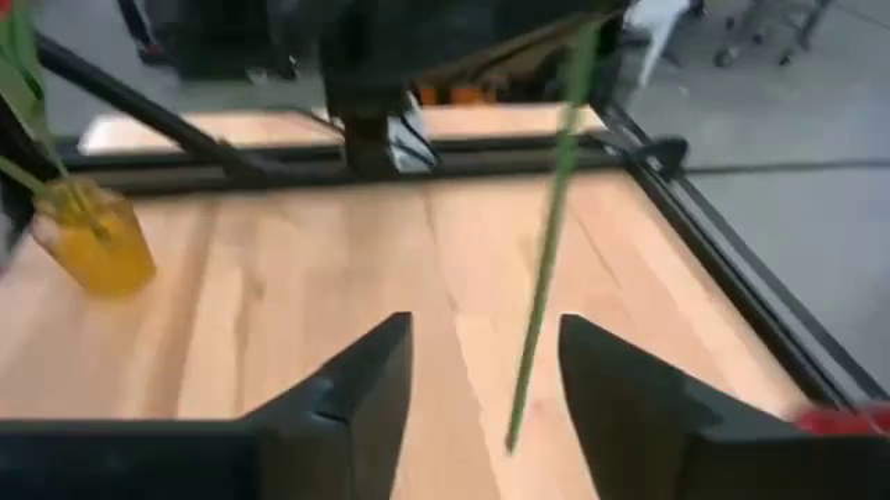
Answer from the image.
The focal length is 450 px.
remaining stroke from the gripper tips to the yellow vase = 26 centimeters.
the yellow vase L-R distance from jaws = Left 32 centimeters.
